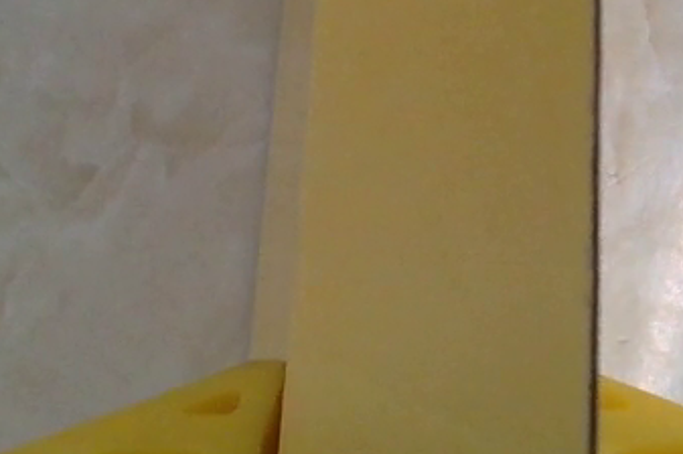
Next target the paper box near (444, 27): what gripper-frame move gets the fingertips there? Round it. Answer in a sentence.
The fingertips will meet the paper box near (444, 27) after a gripper-frame move of 0.00 m right, 0.05 m up and 0.00 m back.
